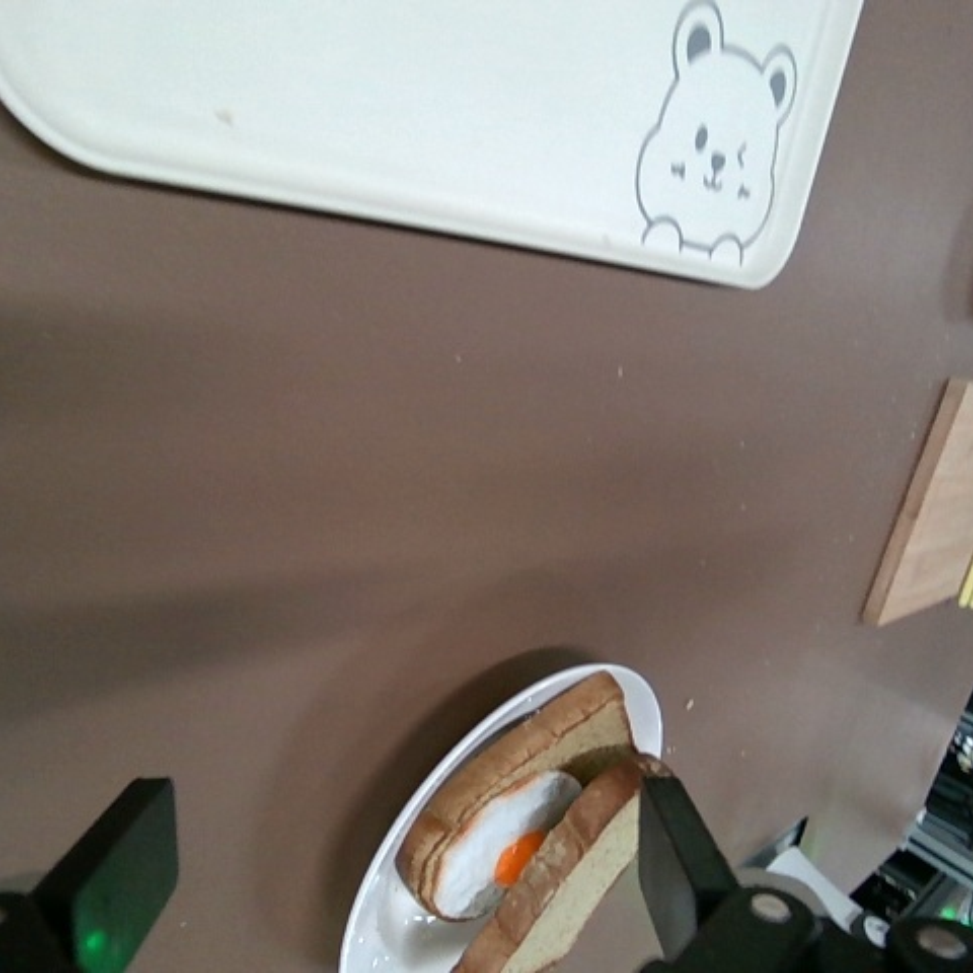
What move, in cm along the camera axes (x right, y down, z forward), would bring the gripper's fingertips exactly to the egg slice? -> (3.0, 10.3, 21.2)
